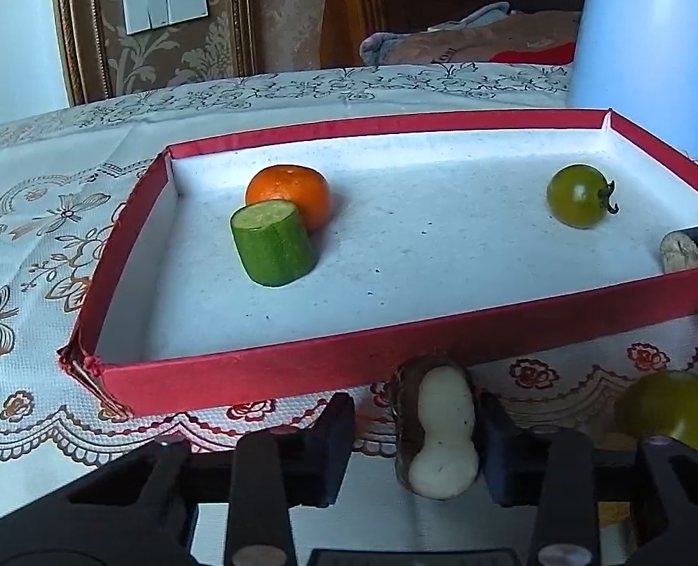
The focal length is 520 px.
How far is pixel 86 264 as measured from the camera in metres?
0.270

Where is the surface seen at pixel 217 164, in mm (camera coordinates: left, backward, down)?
(84, -317, -74)

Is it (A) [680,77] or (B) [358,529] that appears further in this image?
(A) [680,77]

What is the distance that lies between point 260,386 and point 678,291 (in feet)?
0.557

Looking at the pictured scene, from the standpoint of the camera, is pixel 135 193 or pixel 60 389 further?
pixel 135 193

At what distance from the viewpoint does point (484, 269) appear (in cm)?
24.2

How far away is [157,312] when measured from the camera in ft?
0.749

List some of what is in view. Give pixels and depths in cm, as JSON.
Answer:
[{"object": "green tomato", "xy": [579, 194], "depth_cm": 25.0}, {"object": "pale blue kettle", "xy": [662, 21], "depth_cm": 31.7}, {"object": "red tray", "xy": [280, 368], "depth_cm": 16.9}]

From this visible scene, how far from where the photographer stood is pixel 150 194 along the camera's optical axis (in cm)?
27.6

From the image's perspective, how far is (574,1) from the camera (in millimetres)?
1978

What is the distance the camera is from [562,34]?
133.6 cm

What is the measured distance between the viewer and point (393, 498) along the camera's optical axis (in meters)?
0.151

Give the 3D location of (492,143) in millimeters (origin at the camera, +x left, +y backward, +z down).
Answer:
(-97, -338, -96)

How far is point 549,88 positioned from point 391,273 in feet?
1.310

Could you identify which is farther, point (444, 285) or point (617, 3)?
point (617, 3)

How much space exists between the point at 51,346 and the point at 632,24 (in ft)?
1.470

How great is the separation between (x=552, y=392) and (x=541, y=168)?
19.7 cm

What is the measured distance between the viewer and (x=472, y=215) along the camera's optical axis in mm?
282
